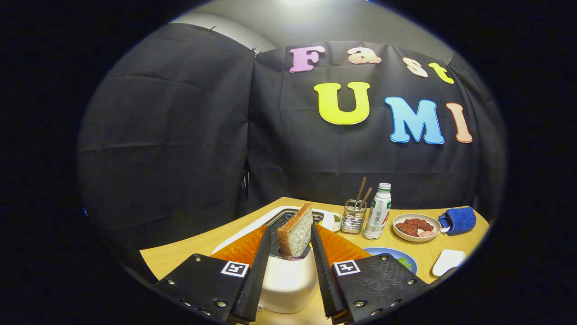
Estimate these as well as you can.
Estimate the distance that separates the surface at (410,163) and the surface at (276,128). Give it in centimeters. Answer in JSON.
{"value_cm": 78.1}

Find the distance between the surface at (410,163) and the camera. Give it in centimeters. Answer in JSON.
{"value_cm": 56.2}

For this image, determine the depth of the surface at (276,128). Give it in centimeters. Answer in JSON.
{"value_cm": 81.4}

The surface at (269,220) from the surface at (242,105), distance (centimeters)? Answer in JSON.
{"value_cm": 83.4}

